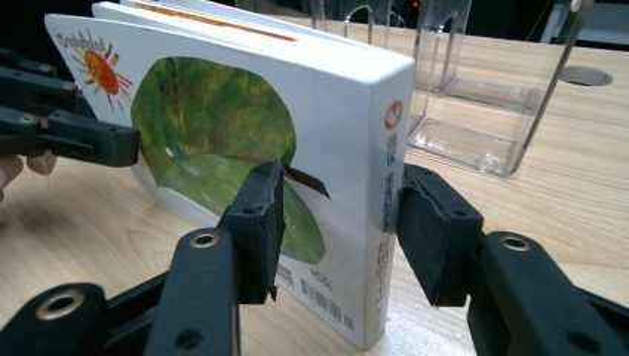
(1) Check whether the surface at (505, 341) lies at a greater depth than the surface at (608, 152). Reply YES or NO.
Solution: NO
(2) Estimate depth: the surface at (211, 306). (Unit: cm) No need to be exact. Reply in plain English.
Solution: 5 cm.
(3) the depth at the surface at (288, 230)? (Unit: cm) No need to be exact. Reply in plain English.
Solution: The depth is 12 cm.
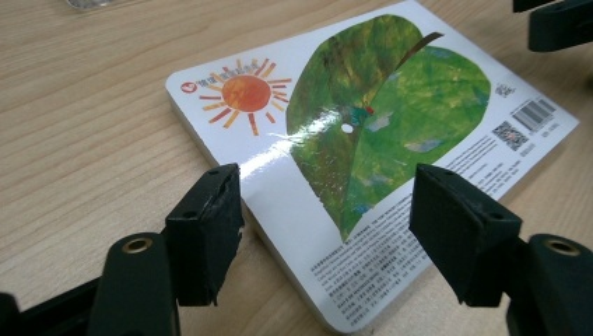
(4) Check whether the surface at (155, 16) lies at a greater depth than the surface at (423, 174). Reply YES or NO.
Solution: YES
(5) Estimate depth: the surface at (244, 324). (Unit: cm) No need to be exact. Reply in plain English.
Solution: 10 cm.
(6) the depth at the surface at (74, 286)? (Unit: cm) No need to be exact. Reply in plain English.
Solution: The depth is 10 cm.
